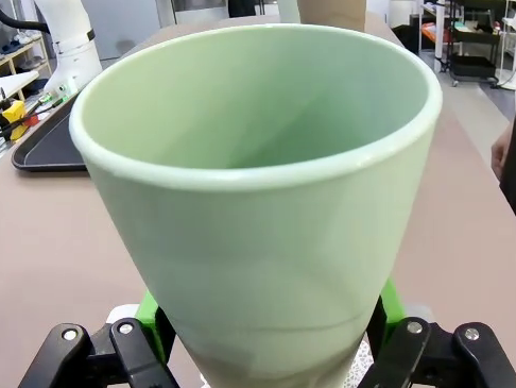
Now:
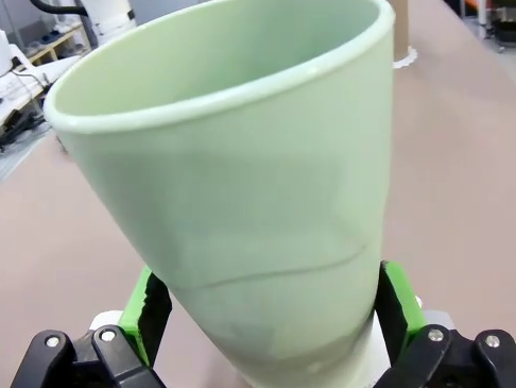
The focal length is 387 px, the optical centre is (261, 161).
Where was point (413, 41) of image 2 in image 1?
hidden
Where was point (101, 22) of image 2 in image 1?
[61, 41]
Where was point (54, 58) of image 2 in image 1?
[12, 71]
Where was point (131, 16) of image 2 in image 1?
[90, 36]
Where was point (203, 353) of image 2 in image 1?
out of view
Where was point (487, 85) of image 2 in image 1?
[438, 130]
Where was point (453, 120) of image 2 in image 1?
hidden
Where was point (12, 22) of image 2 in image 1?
out of view
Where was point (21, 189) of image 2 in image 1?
out of view
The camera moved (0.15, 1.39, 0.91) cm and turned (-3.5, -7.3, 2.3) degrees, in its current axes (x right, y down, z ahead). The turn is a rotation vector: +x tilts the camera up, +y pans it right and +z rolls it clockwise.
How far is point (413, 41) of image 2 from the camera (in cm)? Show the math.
Same point in image 1: hidden, so can't triangulate
Depth by eye ≈ 47.1 cm
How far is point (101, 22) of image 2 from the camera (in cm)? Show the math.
Same point in image 1: (61, 41)
Lens distortion: too large to triangulate
Depth by eye ≈ 87.0 cm
